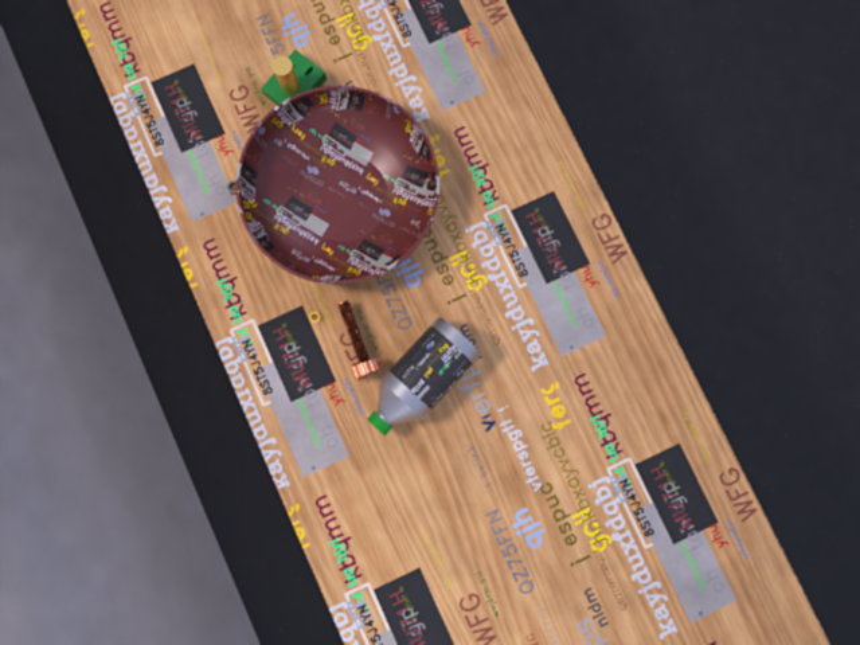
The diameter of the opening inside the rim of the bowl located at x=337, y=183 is 23.7 centimetres.
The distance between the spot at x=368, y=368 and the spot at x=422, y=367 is 7.2 centimetres.
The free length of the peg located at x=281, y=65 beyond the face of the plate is 5.8 centimetres.
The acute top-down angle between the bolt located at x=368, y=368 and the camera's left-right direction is 69 degrees.
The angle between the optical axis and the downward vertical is 6 degrees.
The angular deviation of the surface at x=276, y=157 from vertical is 57 degrees.
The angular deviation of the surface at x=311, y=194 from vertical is 90 degrees.
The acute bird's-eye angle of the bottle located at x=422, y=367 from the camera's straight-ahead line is 42 degrees.
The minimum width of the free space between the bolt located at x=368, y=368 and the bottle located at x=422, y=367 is 0.9 centimetres.
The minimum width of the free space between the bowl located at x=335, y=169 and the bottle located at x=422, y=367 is 7.9 centimetres.
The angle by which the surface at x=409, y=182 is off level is 27 degrees.
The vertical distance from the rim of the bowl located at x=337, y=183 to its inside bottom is 6.0 centimetres.
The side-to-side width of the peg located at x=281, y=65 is 2.4 centimetres.
